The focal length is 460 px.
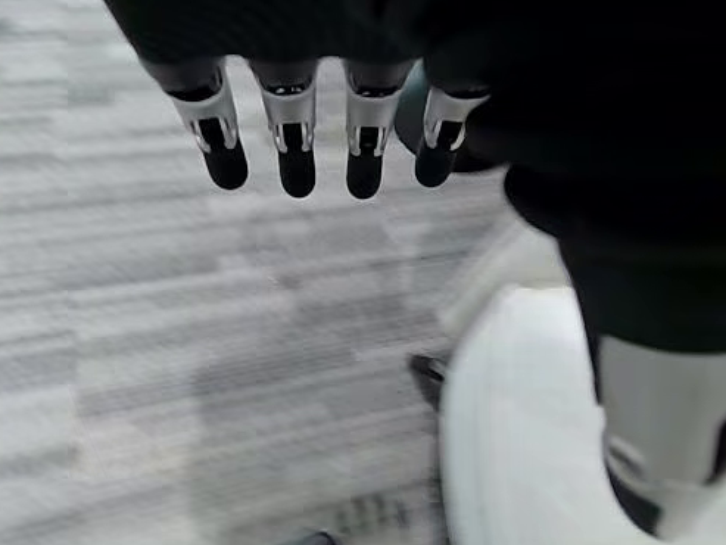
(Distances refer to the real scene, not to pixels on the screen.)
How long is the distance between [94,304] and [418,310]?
47.3 cm

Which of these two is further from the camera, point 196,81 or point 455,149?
point 455,149

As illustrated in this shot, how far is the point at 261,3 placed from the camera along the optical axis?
72 mm

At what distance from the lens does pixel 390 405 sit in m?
0.637

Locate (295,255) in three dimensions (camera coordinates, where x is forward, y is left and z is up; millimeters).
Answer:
(732, 108, 26)

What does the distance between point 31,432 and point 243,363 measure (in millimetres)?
267

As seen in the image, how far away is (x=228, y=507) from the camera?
1.838 feet

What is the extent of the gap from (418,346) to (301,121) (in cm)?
54.2

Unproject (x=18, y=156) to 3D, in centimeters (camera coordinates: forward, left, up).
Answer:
(75.0, 55.4, 18.5)

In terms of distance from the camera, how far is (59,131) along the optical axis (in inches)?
30.74

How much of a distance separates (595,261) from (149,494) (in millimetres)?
640

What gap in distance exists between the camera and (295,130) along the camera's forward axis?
18.1cm

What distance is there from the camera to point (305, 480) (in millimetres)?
584

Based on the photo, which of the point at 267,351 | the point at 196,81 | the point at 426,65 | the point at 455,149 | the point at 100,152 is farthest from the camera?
the point at 100,152

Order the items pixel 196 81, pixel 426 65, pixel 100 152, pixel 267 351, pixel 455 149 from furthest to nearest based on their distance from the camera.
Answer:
pixel 100 152, pixel 267 351, pixel 455 149, pixel 196 81, pixel 426 65

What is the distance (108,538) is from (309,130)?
0.574 m

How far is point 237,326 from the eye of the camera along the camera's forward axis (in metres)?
0.671

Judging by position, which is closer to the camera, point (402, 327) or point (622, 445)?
point (622, 445)

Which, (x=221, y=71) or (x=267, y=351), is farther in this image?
(x=267, y=351)

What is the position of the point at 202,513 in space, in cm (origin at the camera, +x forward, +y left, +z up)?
(55.5, 19.7, -29.7)

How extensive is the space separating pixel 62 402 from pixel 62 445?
0.179ft

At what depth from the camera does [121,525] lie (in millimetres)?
536

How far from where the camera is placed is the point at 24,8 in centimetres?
88.0
